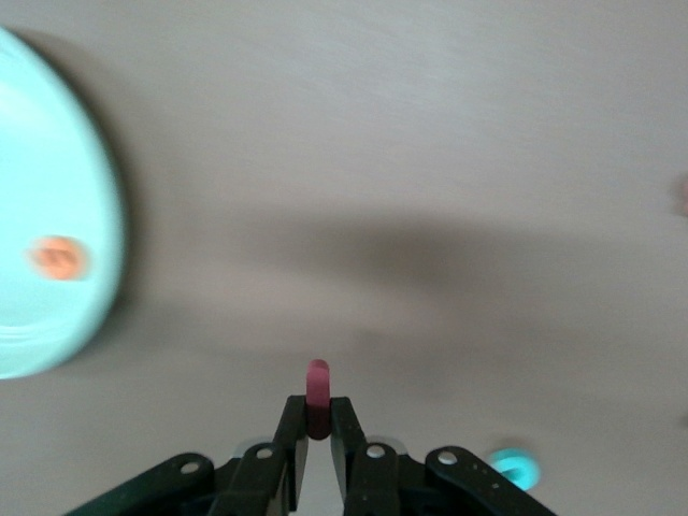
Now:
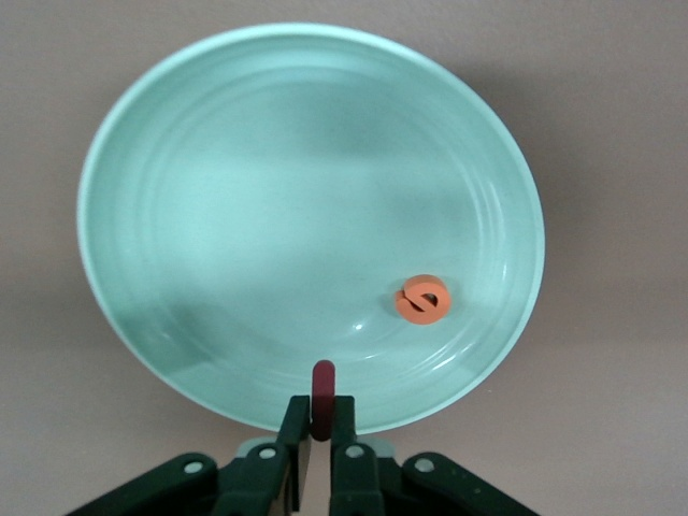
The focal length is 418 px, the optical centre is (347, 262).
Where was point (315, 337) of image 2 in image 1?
out of view
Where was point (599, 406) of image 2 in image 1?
[232, 426]
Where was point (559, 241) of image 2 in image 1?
[169, 233]
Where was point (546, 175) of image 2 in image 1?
[151, 170]
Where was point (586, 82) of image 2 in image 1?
[170, 97]
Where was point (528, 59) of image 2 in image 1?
[126, 70]
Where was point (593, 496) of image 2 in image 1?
out of view
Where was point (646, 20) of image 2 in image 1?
[204, 59]
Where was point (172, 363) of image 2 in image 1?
out of view
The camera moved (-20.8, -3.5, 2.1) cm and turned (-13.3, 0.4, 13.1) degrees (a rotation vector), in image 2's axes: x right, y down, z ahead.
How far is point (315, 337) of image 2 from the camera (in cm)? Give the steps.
In image 1: out of view, so can't triangulate
Estimated depth ~ 22.6 cm
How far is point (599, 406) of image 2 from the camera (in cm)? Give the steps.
In image 1: (232, 426)
Lens distortion: small
Corrected for the turn = (232, 426) rotated by (13.3, -0.4, -13.1) degrees = (264, 343)
Shift in x = 264 - 599 = -335 px
Pixels from centre = 264 - 347 = -83 px
Depth = (focal length * move right - pixels from centre * move ahead) / shift = (418 * (-20.8) - (-83) * 2.1) / (-335) = (-8694.4 - (-174.3)) / (-335) = -8520.1 / (-335) = 25.4 cm
